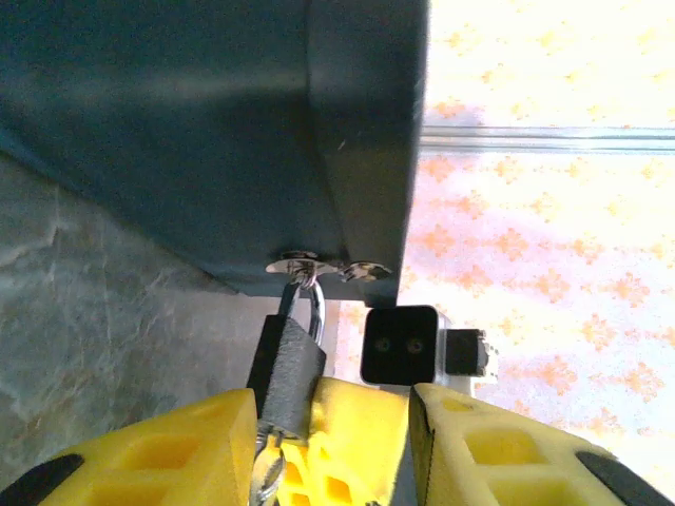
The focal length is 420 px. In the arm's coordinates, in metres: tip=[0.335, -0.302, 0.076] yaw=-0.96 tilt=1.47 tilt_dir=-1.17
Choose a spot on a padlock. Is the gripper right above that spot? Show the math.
Padlock: pixel (290, 364)
Spot straight below the gripper: (78, 384)
Error right in the picture ≈ 0.016 m
Error up in the picture ≈ -0.008 m (measured in the arm's xy plane; from this camera angle, the point appears above the landing spot)
Picture right, in the arm's axes = (cos(yaw), sin(yaw)) = (cos(-0.96), sin(-0.96)) = (0.574, -0.819)
Picture up, in the arm's axes = (-sin(yaw), cos(yaw)) = (0.819, 0.574)
Move = error right · picture right + error up · picture up = 0.016 · (0.574, -0.819) + (-0.008) · (0.819, 0.574) = (0.003, -0.018) m
Goal = tip + move = (0.335, -0.302) + (0.003, -0.018) = (0.338, -0.320) m
Distance to move = √(0.003² + (-0.018)²) = 0.018 m
Lined up (within 0.02 m)? 0.018 < 0.02, so yes
